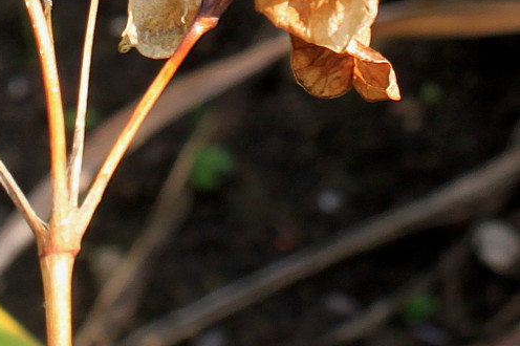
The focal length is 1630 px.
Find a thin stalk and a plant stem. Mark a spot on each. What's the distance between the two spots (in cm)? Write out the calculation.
Thin stalk: pixel (44, 62), depth ≈ 15.2 cm
Plant stem: pixel (139, 116), depth ≈ 14.9 cm
Offset in the image plane ≈ 1.0 cm
Depth offset = 15.2 - 14.9 = 0.3 cm
Distance = √(offset in the image plane² + depth offset²) = √(1.0² + 0.3²) = 1.0 cm
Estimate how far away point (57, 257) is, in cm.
14.5
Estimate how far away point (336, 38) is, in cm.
15.6
